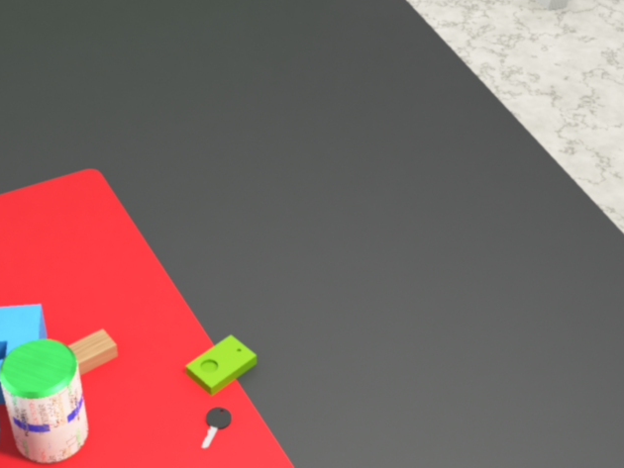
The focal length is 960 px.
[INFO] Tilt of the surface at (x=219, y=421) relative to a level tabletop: 1 degree
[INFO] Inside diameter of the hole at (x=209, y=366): 1.9cm
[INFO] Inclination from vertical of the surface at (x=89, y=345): 90 degrees
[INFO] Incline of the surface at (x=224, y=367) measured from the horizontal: 0 degrees
